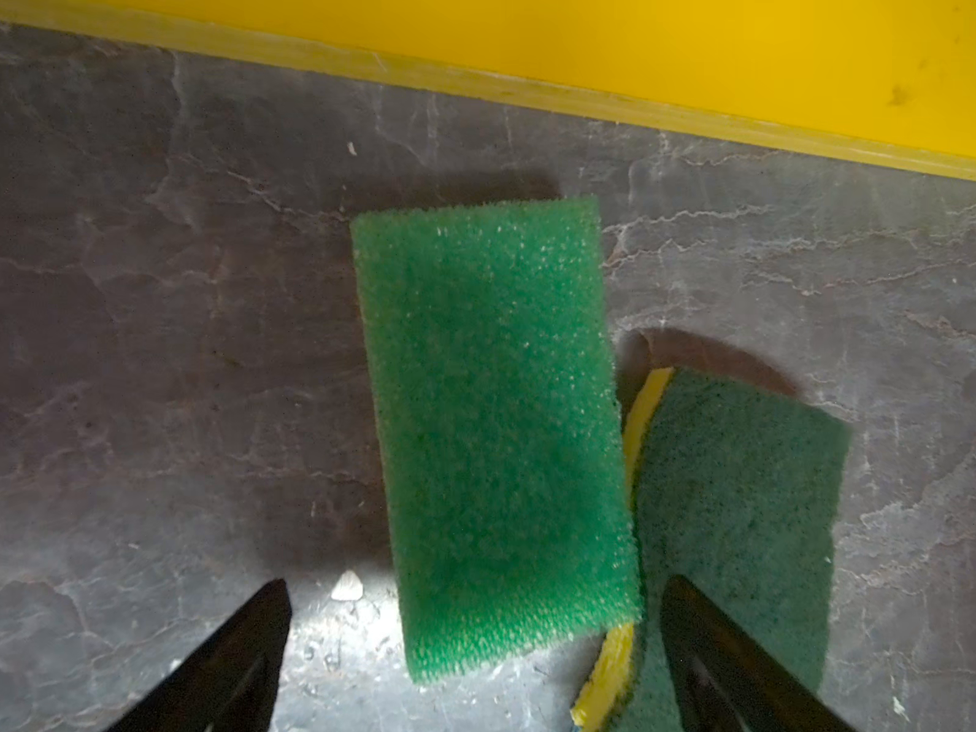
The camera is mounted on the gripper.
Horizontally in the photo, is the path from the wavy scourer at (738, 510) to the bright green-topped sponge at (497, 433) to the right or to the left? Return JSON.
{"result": "left"}
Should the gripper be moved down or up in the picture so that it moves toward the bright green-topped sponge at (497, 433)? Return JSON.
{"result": "up"}
